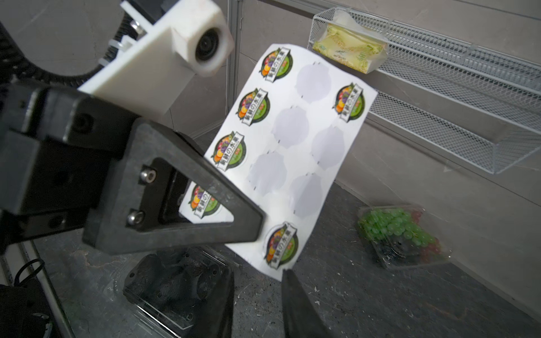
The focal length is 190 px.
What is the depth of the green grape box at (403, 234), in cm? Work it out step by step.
True size ≈ 15.7 cm
Edge pixels: (402, 205), (405, 267)
Size in pixels = √((405 - 402)² + (267 - 205)²) = 62 px
Depth = focal length · true size / size in pixels = 190 · 15.7 / 62 = 48.1 cm
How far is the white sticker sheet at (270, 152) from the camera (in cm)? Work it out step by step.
True size ≈ 7.4 cm
Edge pixels: (221, 125), (330, 186)
Size in pixels = √((330 - 221)² + (186 - 125)²) = 125 px
Depth = focal length · true size / size in pixels = 190 · 7.4 / 125 = 11.2 cm
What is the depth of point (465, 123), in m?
0.417
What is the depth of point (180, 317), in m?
0.326
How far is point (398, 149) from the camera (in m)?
0.526
